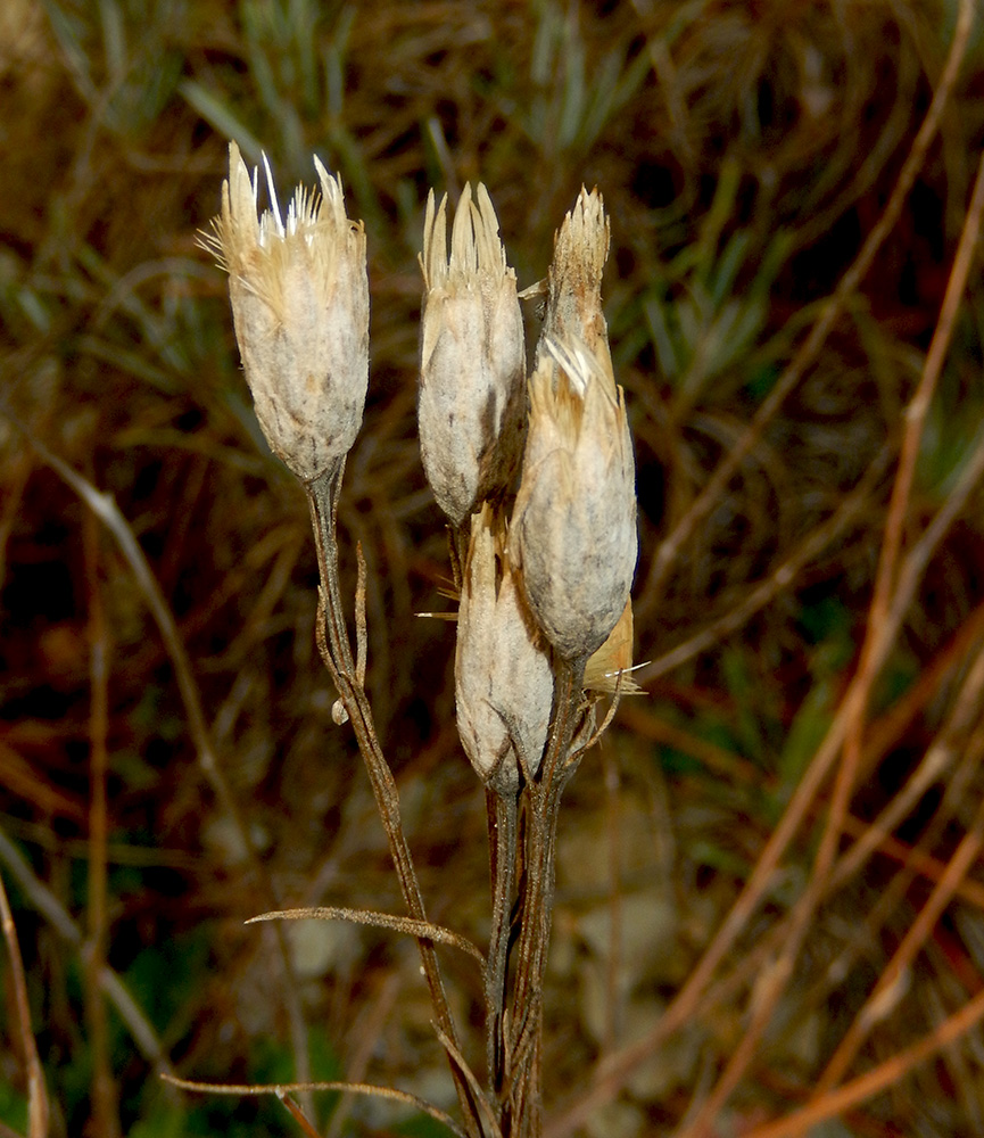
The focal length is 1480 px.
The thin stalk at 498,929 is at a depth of 3.1 in.
